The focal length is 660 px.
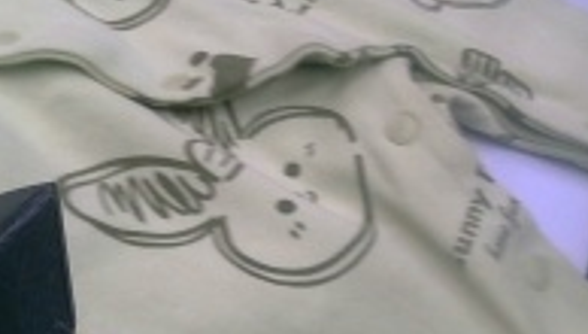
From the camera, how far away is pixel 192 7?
9.17 inches

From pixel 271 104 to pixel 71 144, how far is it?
6.0 cm

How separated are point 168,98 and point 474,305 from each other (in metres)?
0.107

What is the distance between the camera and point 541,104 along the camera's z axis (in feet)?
0.768

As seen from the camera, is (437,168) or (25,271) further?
(437,168)

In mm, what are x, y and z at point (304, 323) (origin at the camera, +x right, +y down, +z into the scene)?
(3, 39, 161)

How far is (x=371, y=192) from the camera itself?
18.5 centimetres

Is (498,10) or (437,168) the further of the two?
(498,10)

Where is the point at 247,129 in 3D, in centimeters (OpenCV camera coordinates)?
(-1.4, -1.1, 20.2)

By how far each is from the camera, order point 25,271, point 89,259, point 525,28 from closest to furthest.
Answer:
point 25,271 < point 89,259 < point 525,28

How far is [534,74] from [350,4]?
76 mm

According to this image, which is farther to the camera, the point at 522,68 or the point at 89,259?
the point at 522,68

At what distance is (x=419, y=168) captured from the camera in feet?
0.622

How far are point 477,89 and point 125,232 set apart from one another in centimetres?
13.3

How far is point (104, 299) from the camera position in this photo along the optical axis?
0.158 m

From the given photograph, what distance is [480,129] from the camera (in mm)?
229

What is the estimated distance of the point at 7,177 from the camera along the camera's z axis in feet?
0.578

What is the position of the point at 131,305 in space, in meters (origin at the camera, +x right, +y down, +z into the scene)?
(-0.039, 0.033, 0.159)

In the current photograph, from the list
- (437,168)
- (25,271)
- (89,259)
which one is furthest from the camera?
(437,168)

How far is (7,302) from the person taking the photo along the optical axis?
0.076m

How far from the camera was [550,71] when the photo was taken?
9.91 inches

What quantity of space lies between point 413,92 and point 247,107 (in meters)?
0.051

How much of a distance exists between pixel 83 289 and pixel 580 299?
0.428 ft
